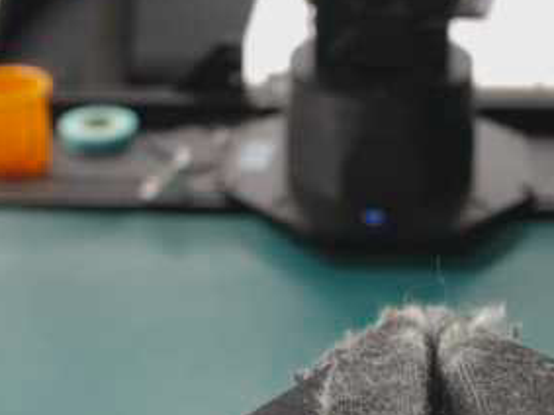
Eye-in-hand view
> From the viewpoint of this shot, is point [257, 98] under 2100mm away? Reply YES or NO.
YES
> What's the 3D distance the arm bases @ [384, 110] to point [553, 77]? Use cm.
33.5
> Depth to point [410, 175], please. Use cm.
76.8
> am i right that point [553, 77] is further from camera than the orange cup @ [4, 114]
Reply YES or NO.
YES
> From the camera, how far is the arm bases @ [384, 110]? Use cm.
74.4
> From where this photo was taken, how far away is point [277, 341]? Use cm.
69.2
